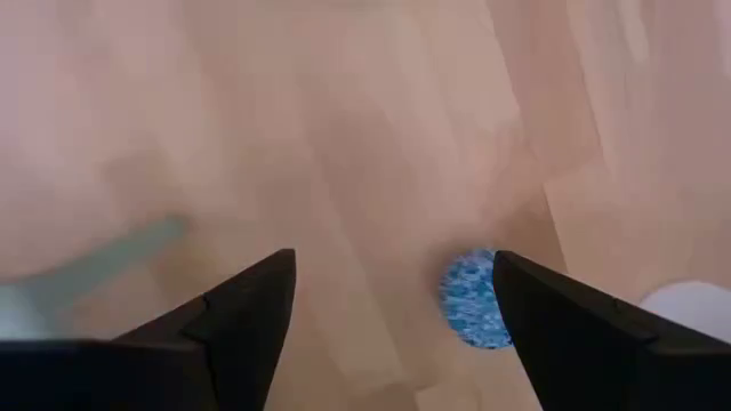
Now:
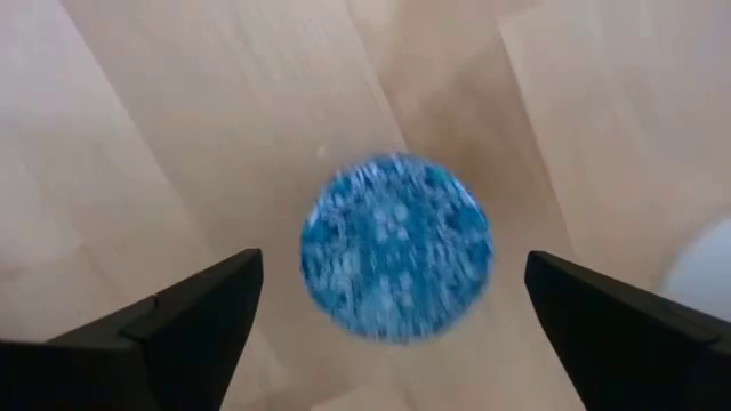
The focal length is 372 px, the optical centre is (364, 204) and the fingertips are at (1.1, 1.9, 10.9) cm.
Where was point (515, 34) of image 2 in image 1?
[551, 187]
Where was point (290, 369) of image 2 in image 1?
[406, 365]
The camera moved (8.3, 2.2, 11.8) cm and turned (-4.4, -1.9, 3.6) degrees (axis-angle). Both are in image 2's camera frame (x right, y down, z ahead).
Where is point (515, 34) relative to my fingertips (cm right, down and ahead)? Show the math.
Same point in image 1: (551, 187)
Lens distortion: small
Corrected for the turn = (551, 187) rotated by (4.4, 1.9, -3.6) degrees = (566, 145)
Shift in y = 145 - 34 = 111 px
Pixels from centre = 145 - 204 = -59 px
Depth = (focal length * move down - pixels from centre * move ahead) / shift = (372 * 2.2 - (-59) * 11.8) / 111 = (818.4 - (-696.2)) / 111 = 1514.6 / 111 = 13.6 cm
Right of the camera = (x - centre x) * depth / focal length = (515 - 364) * 13.6 / 372 = 5.5 cm
Down from the camera = (y - centre y) * depth / focal length = (34 - 204) * 13.6 / 372 = -6.2 cm
From the fingertips = (right, down, depth) - fingertips = (5.5, -6.2, 13.6) - (1.1, 1.9, 10.9) = (4.4, -8.1, 2.7) cm
Would closing now pinch that exact spot? no
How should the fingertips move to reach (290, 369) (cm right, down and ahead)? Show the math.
Same point in image 1: (406, 365)
Lens distortion: small
Corrected for the turn = (406, 365) rotated by (4.4, 1.9, -3.6) degrees = (426, 330)
Shift in x = 426 - 290 = 136 px
Pixels from centre = 426 - 364 = 62 px
Depth = (focal length * move right - pixels from centre * move ahead) / shift = (372 * 8.3 - 62 * 11.8) / 136 = (3087.6 - 731.6) / 136 = 2356 / 136 = 17.3 cm
Right of the camera = (x - centre x) * depth / focal length = (290 - 364) * 17.3 / 372 = -3.4 cm
Down from the camera = (y - centre y) * depth / focal length = (369 - 204) * 17.3 / 372 = 7.7 cm
From the fingertips = (right, down, depth) - fingertips = (-3.4, 7.7, 17.3) - (1.1, 1.9, 10.9) = (-4.5, 5.8, 6.4) cm
Would closing now pinch that exact spot? no
